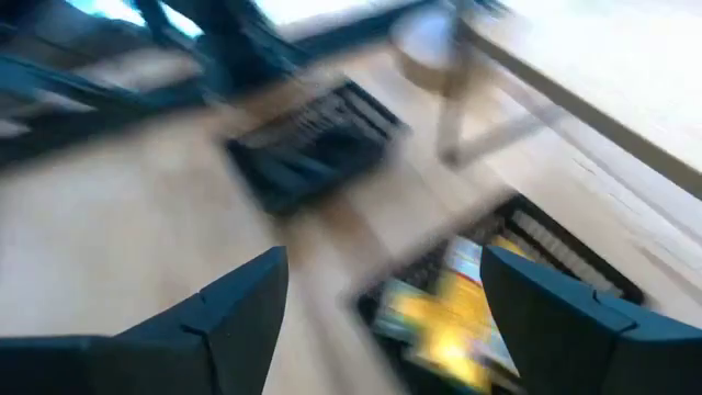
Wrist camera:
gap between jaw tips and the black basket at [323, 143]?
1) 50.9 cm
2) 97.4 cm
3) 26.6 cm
3
